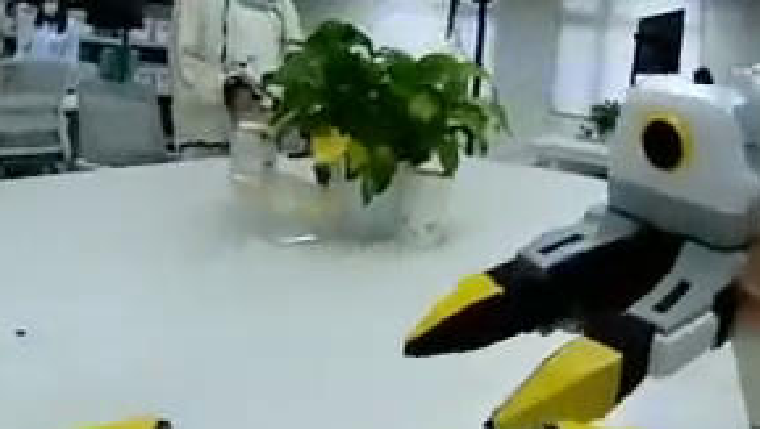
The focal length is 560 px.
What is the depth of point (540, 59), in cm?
547.1
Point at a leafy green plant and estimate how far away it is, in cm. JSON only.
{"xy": [382, 109], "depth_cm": 79.9}
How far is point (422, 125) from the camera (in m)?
0.80
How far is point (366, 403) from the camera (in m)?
0.41
